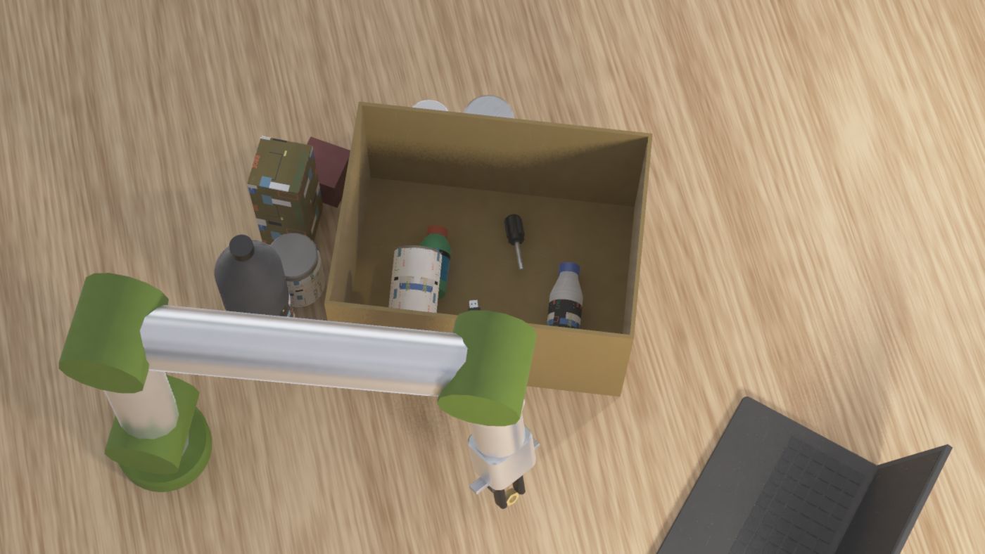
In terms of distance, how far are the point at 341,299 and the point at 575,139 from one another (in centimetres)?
38.7

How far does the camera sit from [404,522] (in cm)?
235.0

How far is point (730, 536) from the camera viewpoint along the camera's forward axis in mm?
2335

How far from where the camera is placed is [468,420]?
2.082m

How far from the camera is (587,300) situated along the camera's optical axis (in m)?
2.480

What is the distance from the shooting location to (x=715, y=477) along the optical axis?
7.771ft

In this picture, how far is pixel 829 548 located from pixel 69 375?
1.027 metres

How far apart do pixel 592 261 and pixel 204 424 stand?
59.8cm

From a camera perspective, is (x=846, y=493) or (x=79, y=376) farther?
(x=846, y=493)

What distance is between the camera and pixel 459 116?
7.716 ft

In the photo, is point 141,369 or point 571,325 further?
point 571,325

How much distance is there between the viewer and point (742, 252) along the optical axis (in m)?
2.517

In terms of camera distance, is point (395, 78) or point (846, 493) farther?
point (395, 78)

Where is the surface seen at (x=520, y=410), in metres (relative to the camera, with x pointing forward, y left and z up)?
(2.036, -0.033, -0.157)

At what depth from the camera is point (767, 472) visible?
2.372 metres

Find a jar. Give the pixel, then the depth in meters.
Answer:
(300,268), 2.385 meters

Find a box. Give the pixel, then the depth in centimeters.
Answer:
[285,189], 233.4 centimeters

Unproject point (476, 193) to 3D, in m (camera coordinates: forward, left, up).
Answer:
(2.546, 0.023, 0.122)

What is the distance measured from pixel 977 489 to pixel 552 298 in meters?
0.638
